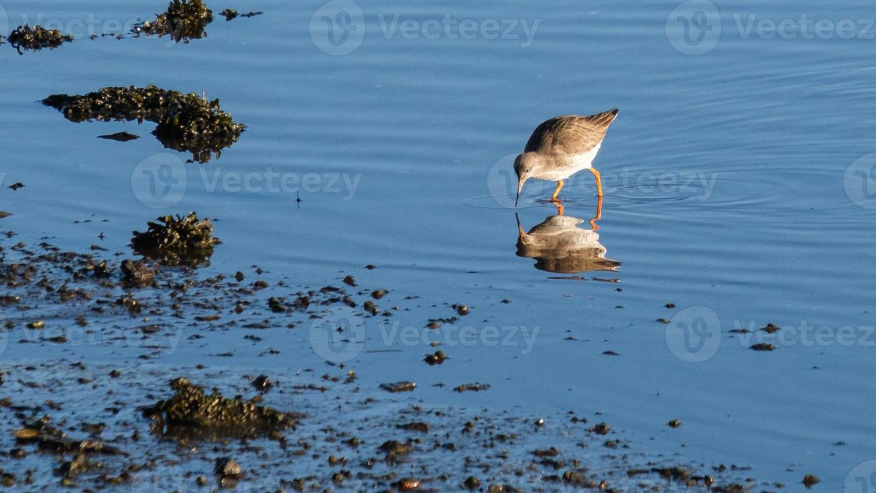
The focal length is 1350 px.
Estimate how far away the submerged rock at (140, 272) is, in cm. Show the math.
Opposite edges: (120, 272), (156, 272)
Physical size ≈ 30.9 cm
Apparent size = 156 - 120 = 36 px
Depth = focal length · physical size / apparent size = 1350 · 30.9 / 36 = 1158.8 cm
